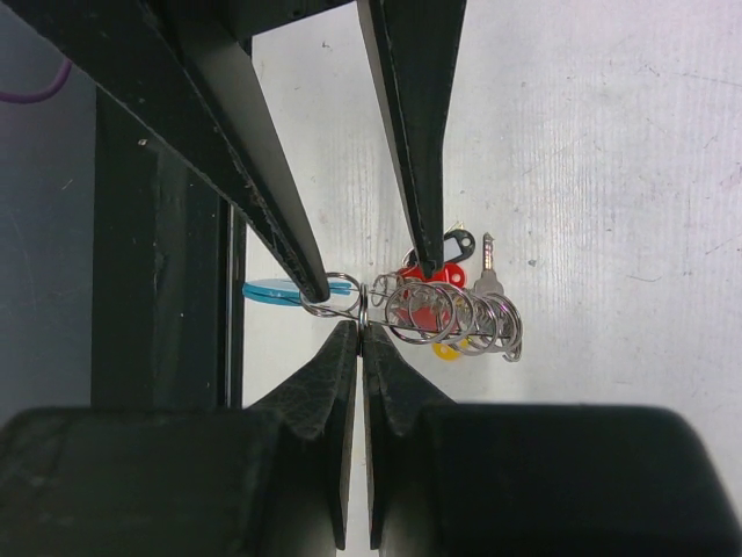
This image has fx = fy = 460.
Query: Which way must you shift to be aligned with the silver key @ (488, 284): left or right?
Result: right
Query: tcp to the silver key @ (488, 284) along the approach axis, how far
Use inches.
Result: 4.6 in
